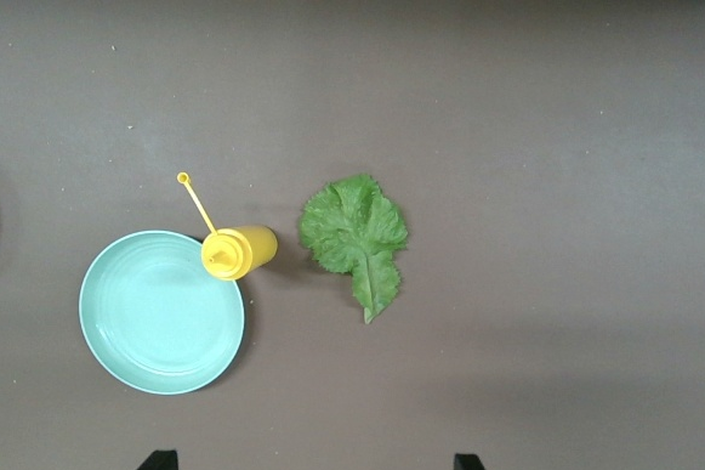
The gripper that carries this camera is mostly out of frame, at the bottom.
(1) What translation, sideways and vertical only, points the jaws at the green lettuce leaf at column 352, row 227? In centimeters, please. Number only. Count right and down as positive.
Solution: (1.6, -9.1)
(2) how far do I still have to push forward to be even with the green lettuce leaf at column 352, row 227
In centimeters, please. Number only.
Solution: 39.5
